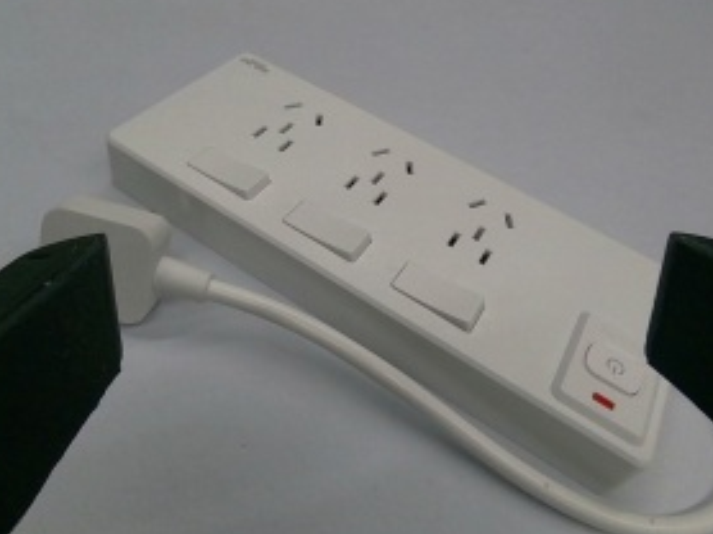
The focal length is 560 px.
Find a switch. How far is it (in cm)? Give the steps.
Pixel: (442, 293)
Edge pixels: (400, 270), (479, 317)
Size in the image = sqrt((479 - 400)^2 + (317 - 270)^2) = 92 px
Actual size ≈ 3.0 cm
Distance from the camera = focal length * actual size / size in the image = 560 * 3.0 / 92 = 18.3 cm
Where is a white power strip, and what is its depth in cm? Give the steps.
Pixel: (488, 293)
Edge pixels: (164, 100), (663, 400)
Size in the image = sqrt((663 - 164)^2 + (400 - 100)^2) = 582 px
Actual size ≈ 21.2 cm
Distance from the camera = focal length * actual size / size in the image = 560 * 21.2 / 582 = 20.4 cm
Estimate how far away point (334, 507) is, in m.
0.159
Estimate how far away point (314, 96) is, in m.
0.246
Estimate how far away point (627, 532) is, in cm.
16.3
